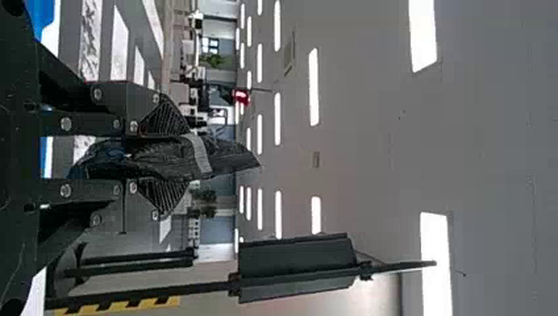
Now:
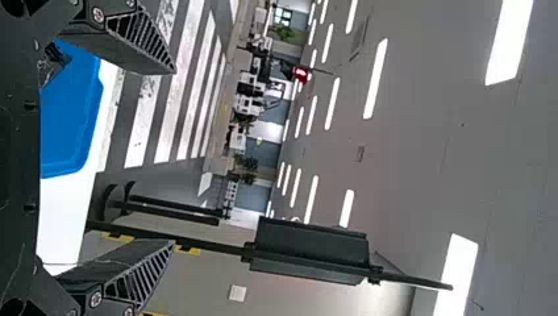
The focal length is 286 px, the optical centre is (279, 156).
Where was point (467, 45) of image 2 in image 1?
[389, 41]
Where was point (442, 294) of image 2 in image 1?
[426, 272]
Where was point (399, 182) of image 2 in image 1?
[359, 177]
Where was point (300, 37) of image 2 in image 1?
[231, 62]
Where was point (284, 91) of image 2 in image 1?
[227, 116]
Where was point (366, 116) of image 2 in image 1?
[313, 123]
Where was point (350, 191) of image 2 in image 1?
[316, 198]
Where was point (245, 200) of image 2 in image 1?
[210, 235]
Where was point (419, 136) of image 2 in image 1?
[367, 130]
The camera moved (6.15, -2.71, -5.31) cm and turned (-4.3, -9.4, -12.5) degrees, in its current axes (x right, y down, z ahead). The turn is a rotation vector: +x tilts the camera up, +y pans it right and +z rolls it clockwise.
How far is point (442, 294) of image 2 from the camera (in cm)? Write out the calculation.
Match in image 1: (426, 272)
Lens distortion: small
Without the rotation = (426, 272) rotated by (4.3, 9.4, 12.5) degrees = (455, 293)
Shift in x = 455 - 442 = 13 px
Pixels from centre = 455 - 279 = 176 px
Depth = (focal length * move right - pixels from centre * move ahead) / shift = (286 * 6.15 - 176 * (-5.31)) / 13 = (1758.9 - (-934.56)) / 13 = 2693.46 / 13 = 207.2 cm
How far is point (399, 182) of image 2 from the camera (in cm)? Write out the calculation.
Match in image 1: (359, 177)
Lens distortion: small
Without the rotation = (359, 177) rotated by (4.3, 9.4, 12.5) degrees = (407, 179)
Shift in x = 407 - 399 = 8 px, too small to triangulate
Depth by eye: about 304.5 cm
